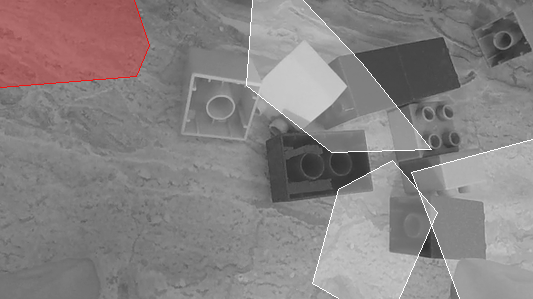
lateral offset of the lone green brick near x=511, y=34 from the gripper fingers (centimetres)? right by 16.3 cm
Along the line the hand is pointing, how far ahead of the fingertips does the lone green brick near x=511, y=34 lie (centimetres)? about 18.6 cm
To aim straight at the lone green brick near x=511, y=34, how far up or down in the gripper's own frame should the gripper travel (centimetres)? up by 3.6 cm
